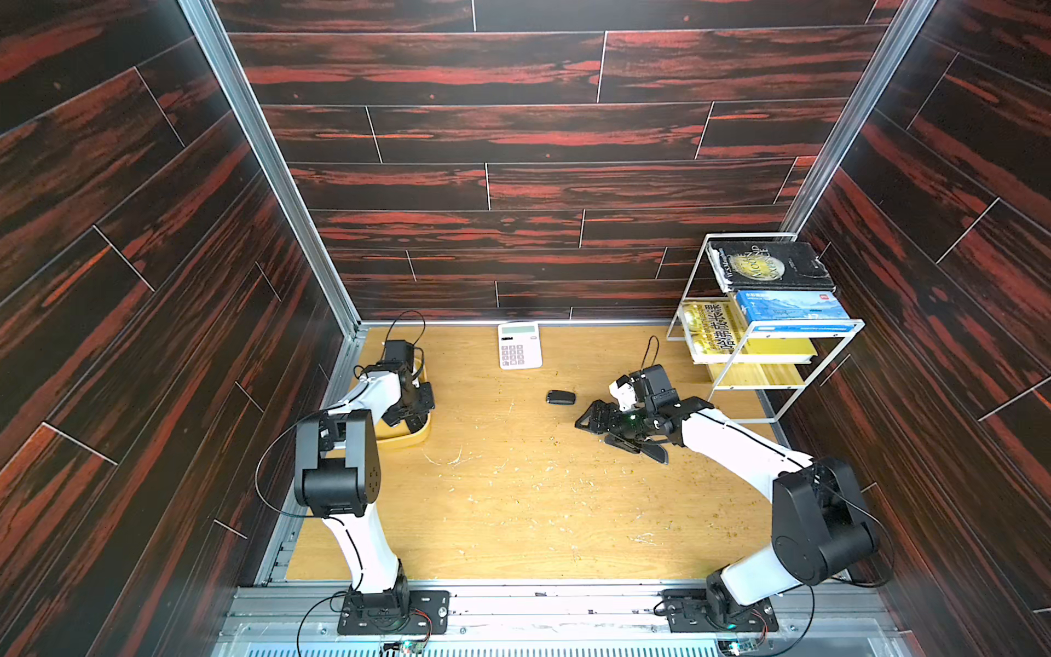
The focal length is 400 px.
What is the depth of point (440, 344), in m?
1.200
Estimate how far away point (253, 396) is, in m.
0.826
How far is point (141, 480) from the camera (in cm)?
57.9
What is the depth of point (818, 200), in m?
0.921
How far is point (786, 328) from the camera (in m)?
0.752
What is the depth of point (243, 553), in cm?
79.7
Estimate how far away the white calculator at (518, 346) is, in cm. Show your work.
Opposite edges: (498, 346), (539, 346)
True size ≈ 11.7 cm
Size in pixels = 539 - 498 = 41 px
Distance = focal length × true size / size in pixels = 400 × 11.7 / 41 = 114.1 cm
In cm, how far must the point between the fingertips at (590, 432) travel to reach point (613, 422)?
10.6
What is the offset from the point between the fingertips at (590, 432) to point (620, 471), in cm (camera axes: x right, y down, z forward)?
7.6, 9.7, 4.2
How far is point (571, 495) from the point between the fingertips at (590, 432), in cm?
14.8
